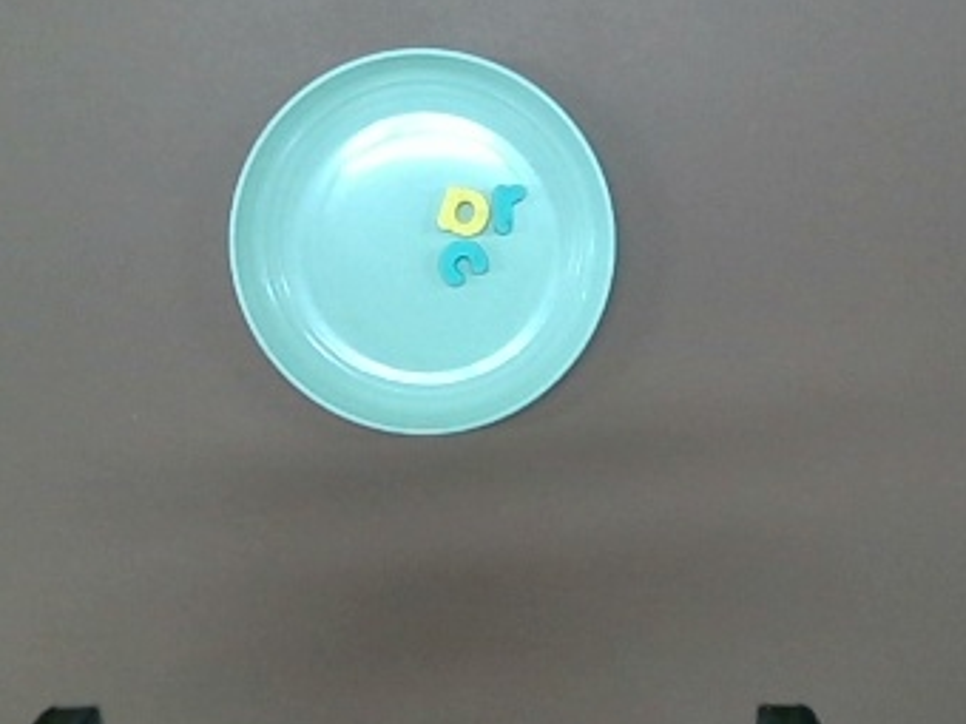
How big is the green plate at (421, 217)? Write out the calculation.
True size ≈ 19.7 cm
Edge pixels: (231, 241), (615, 241)
Apparent size = 615 - 231 = 384 px
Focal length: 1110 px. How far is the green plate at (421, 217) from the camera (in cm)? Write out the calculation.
Depth = focal length × true size / apparent size = 1110 × 19.7 / 384 = 56.9 cm
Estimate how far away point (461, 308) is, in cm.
58.9
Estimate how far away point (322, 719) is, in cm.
62.0
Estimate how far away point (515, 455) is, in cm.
60.4
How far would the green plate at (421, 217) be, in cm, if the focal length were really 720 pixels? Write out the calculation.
Depth = focal length × true size / apparent size = 720 × 19.7 / 384 = 36.9 cm
